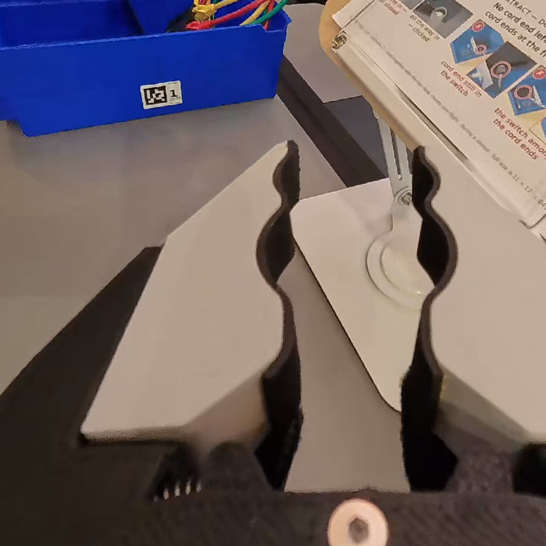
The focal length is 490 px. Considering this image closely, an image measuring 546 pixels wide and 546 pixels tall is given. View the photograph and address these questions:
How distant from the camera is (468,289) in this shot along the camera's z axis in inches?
3.21

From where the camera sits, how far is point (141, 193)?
0.48 m

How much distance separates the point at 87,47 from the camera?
0.45 metres

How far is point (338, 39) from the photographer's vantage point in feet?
1.05

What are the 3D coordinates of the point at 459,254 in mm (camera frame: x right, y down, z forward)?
(36, -4, 88)

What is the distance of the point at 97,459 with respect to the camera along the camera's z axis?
6.8 cm

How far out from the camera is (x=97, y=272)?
0.42 metres

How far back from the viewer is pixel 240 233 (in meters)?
0.10

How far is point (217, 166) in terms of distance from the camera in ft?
1.65

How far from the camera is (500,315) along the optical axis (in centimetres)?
7.7
